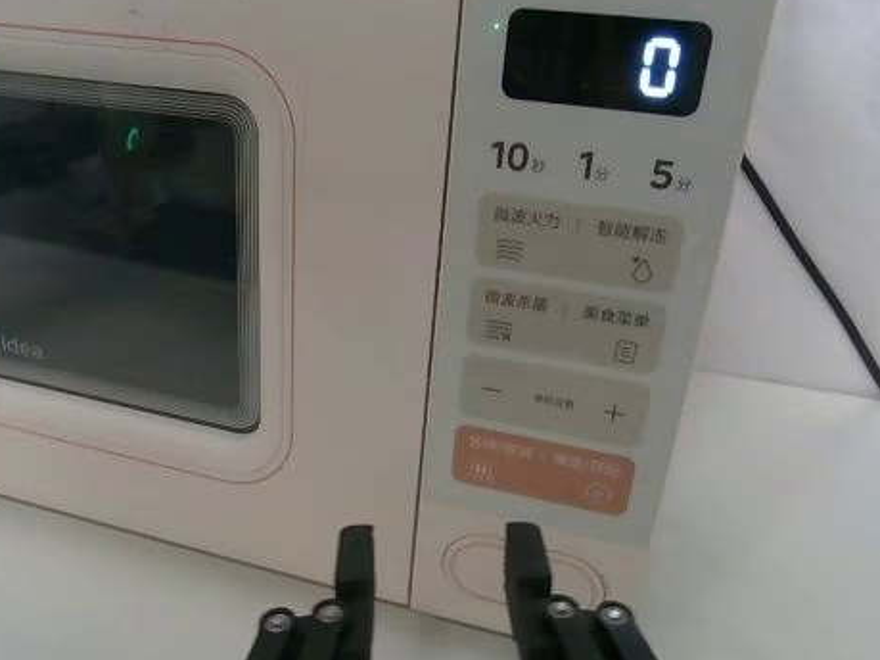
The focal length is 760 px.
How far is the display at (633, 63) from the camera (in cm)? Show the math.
Actual size ≈ 5.2 cm
Opposite edges: (507, 51), (705, 70)
Size in the image = √((705 - 507)² + (70 - 51)²) = 199 px
Distance = focal length × actual size / size in the image = 760 × 5.2 / 199 = 19.9 cm
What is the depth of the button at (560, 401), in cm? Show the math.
Actual size ≈ 5.8 cm
Opposite edges: (462, 383), (645, 418)
Size in the image = √((645 - 462)² + (418 - 383)²) = 186 px
Distance = focal length × actual size / size in the image = 760 × 5.8 / 186 = 23.7 cm
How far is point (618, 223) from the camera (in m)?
0.214
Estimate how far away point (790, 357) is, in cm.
51.1
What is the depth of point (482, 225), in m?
0.225
